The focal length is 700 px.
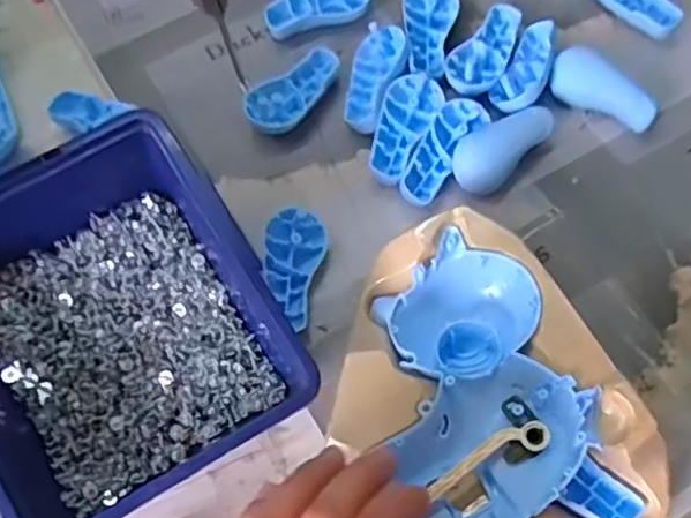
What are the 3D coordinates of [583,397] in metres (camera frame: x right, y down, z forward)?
(0.106, 0.061, 0.300)

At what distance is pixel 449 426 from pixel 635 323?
0.422 feet

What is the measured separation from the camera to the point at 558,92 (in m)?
0.434

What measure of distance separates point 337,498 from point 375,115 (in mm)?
251

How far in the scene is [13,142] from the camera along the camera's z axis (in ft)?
1.413

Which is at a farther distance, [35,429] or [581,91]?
[581,91]

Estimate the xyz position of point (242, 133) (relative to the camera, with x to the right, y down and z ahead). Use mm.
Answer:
(-61, -74, 445)

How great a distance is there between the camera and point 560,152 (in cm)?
41.9

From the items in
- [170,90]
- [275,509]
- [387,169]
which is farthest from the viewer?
[170,90]

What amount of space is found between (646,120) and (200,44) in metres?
0.280

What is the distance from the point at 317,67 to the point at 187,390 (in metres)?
0.215

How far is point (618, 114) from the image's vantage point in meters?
0.424

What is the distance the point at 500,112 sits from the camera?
426 millimetres

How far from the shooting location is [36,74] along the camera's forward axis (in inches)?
18.51

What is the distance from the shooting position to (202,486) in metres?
0.348

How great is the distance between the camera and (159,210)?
0.375 metres

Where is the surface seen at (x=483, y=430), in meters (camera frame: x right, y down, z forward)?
(0.065, 0.081, 0.320)

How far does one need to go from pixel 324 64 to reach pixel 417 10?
68 millimetres

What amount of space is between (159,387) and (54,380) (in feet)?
0.164

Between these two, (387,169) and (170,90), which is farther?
(170,90)

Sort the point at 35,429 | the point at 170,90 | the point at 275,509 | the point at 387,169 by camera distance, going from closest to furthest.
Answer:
the point at 275,509
the point at 35,429
the point at 387,169
the point at 170,90

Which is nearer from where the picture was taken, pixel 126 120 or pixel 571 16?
pixel 126 120

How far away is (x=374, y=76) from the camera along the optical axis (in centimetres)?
44.6
